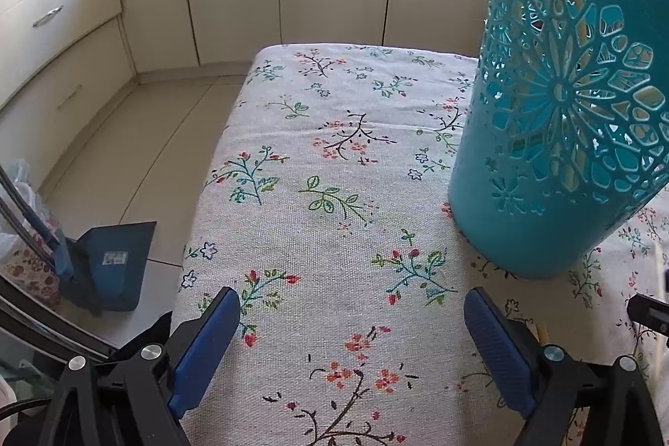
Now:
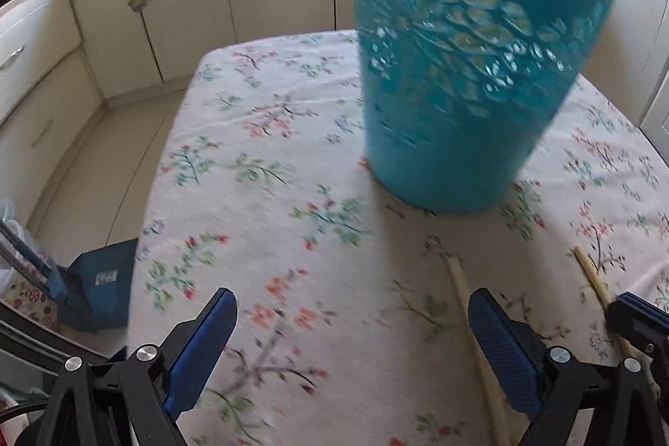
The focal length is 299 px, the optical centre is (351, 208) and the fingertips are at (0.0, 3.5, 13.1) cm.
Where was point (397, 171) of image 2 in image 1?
[491, 229]
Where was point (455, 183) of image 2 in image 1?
[546, 253]
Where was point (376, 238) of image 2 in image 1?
[459, 297]
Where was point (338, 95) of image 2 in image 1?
[415, 124]
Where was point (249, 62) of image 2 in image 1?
[315, 66]
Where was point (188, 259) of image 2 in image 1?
[247, 296]
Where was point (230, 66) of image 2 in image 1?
[293, 67]
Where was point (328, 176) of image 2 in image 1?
[410, 219]
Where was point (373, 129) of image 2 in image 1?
[474, 181]
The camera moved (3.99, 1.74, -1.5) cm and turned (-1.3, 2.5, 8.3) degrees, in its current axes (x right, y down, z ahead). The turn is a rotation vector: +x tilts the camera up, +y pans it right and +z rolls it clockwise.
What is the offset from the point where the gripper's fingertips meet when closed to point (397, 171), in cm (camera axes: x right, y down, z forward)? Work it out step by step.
Match in image 1: (491, 229)
Lens distortion: too large to triangulate
Depth ≈ 15.4 cm
Right of the camera = (x - centre x) · depth / focal length = (397 - 351) · 15.4 / 299 = 2.4 cm
Down from the camera = (y - centre y) · depth / focal length = (171 - 208) · 15.4 / 299 = -1.9 cm
From the fingertips = (right, down, depth) - fingertips = (2.4, -1.9, 15.4) - (0.0, 3.5, 13.1) = (2.4, -5.4, 2.3) cm
Between the fingers? no
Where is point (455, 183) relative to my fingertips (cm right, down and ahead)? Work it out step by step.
Match in image 1: (546, 253)
Lens distortion: too large to triangulate
Depth ≈ 14.0 cm
Right of the camera ≈ 5.1 cm
Down from the camera ≈ -1.2 cm
From the fingertips = (right, down, depth) - fingertips = (5.1, -1.2, 14.0) - (0.0, 3.5, 13.1) = (5.1, -4.7, 0.9) cm
Between the fingers? no
